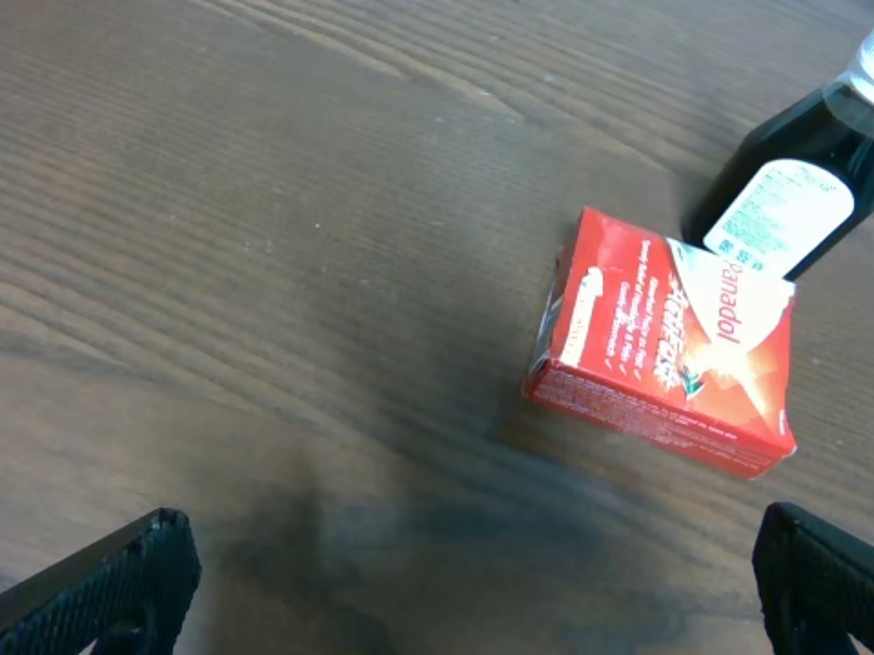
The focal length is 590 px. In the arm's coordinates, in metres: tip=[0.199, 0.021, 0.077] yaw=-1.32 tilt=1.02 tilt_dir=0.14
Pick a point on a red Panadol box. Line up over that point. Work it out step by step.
Red Panadol box: pixel (661, 357)
Where the gripper would land: (396, 605)
Gap right in the image ~ 0.079 m
Gap up in the image ~ 0.074 m
Image right, in the arm's axes = (cos(yaw), sin(yaw)) = (cos(-1.32), sin(-1.32)) = (0.248, -0.969)
Image up, in the arm's axes = (-sin(yaw), cos(yaw)) = (0.969, 0.248)
Move = gap right * image right + gap up * image up = 0.079 * (0.248, -0.969) + 0.074 * (0.969, 0.248) = (0.091, -0.058) m
Goal = tip + move = (0.199, 0.021) + (0.091, -0.058) = (0.290, -0.037) m
Length of the move = sqrt(0.091**2 + (-0.058)**2) = 0.108 m
Lined up already (within 0.02 m)? 0.108 >= 0.02, so no
